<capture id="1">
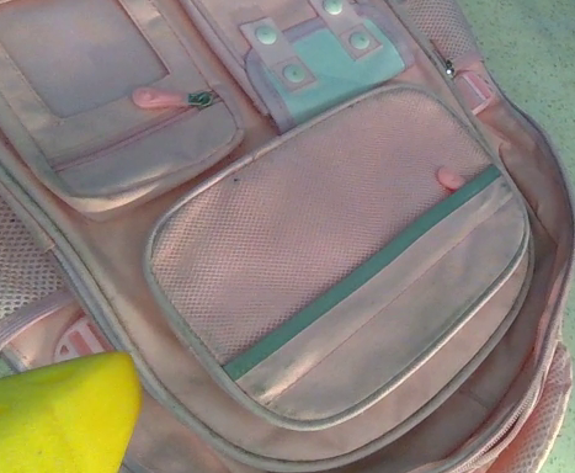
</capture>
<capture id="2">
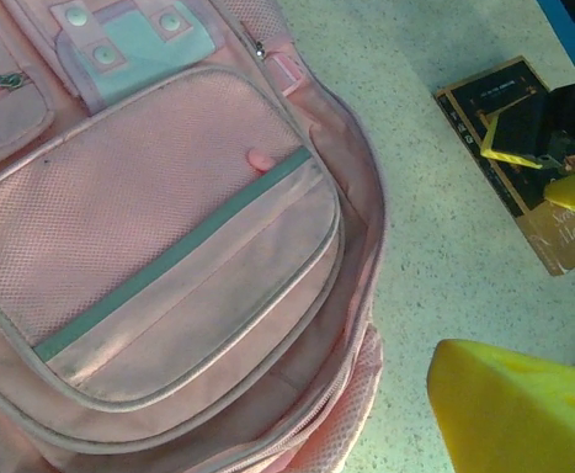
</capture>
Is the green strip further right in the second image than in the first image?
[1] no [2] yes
[1] no

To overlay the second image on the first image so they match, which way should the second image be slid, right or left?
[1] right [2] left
[1] right

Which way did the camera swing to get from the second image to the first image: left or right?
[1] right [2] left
[2] left

